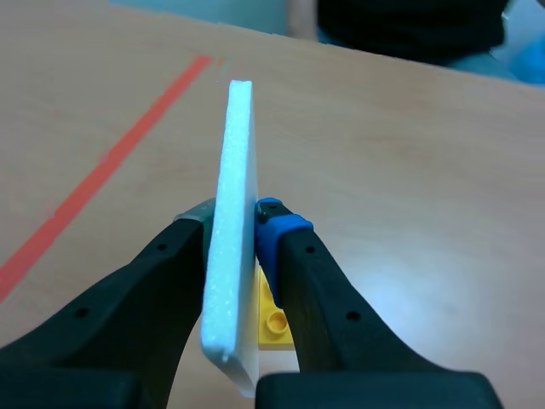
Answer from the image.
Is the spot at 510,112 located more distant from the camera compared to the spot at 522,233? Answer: yep
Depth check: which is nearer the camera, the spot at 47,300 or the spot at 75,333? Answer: the spot at 75,333
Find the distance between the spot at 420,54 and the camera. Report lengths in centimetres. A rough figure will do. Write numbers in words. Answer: sixty-two centimetres
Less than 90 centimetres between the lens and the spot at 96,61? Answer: yep
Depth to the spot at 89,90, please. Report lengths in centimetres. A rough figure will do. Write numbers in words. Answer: forty centimetres
